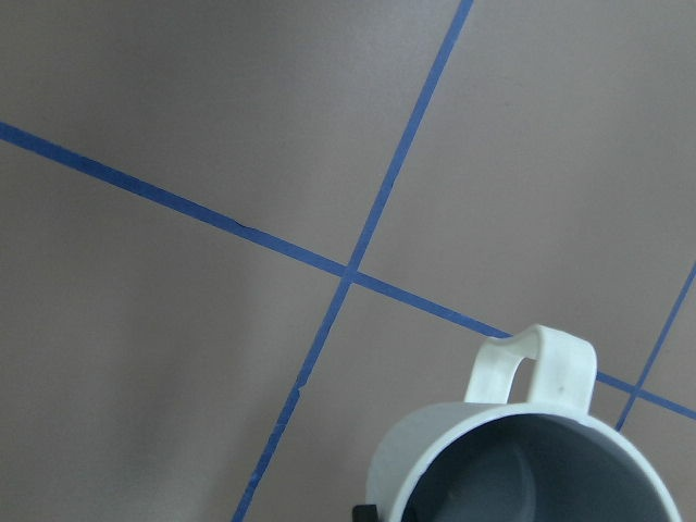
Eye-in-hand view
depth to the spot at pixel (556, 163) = 18 in.
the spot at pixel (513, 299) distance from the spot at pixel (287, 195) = 10 in.
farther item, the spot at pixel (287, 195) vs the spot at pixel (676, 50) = The spot at pixel (676, 50).
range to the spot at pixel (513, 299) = 19 in.
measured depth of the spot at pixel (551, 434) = 7 in.
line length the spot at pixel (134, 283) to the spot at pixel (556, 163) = 15 in.
